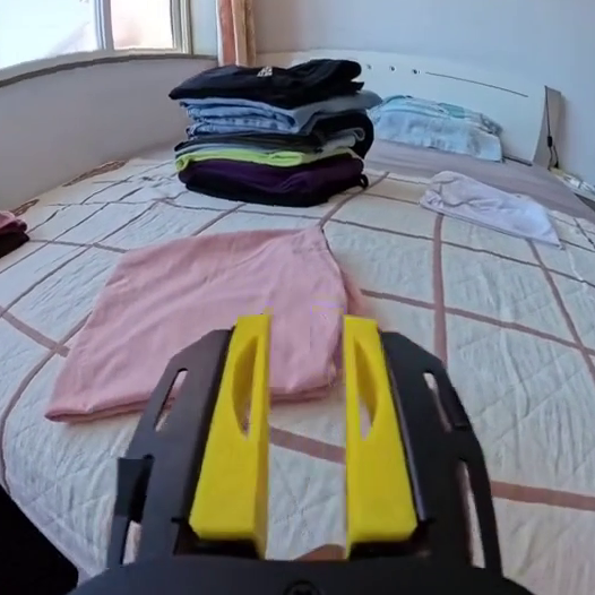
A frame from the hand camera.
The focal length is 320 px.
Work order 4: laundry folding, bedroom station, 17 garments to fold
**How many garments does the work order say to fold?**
It says 17 garments.

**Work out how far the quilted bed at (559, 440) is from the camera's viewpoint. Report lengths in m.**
The z-distance from the camera to the quilted bed at (559, 440) is 0.184 m.

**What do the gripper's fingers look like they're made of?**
They look like plastic.

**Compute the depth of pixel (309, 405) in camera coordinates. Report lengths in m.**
The z-distance from the camera to pixel (309, 405) is 0.231 m.

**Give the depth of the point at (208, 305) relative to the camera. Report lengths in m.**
From the lens, the point at (208, 305) is about 0.335 m away.

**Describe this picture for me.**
A gripper with two yellow fingers faces a bed with a stack of folded clothes, a pink piece of clothing and other fabric items on it.

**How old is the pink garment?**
I can't tell its age from a photo.

